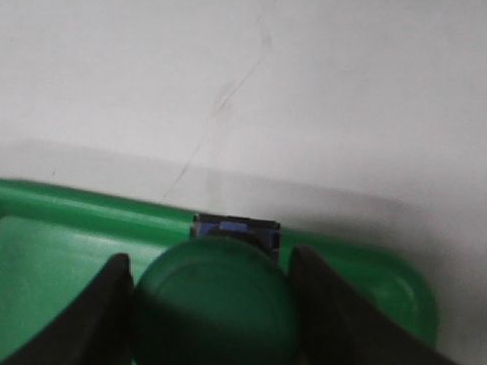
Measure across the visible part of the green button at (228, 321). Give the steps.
Actual size ≈ 3.4 cm
Endpoints: (133, 321), (297, 321)
Size in pixels = 297 - 133 = 164 px
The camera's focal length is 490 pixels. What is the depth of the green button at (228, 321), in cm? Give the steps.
Depth = focal length × actual size / size in pixels = 490 × 3.4 / 164 = 10.2 cm
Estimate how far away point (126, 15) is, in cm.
28.8
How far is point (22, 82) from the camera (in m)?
0.291
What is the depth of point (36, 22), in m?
0.295
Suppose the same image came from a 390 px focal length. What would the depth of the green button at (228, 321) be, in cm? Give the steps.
Depth = focal length × actual size / size in pixels = 390 × 3.4 / 164 = 8.1 cm
